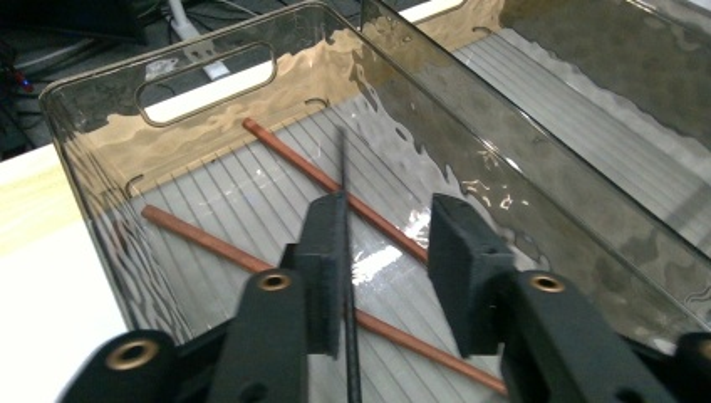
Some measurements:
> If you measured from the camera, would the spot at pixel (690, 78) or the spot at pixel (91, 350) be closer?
The spot at pixel (91, 350).
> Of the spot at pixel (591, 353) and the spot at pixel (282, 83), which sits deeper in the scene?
The spot at pixel (282, 83).
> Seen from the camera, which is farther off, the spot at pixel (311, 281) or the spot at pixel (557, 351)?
The spot at pixel (311, 281).
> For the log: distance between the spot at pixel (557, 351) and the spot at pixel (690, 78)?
280 mm.
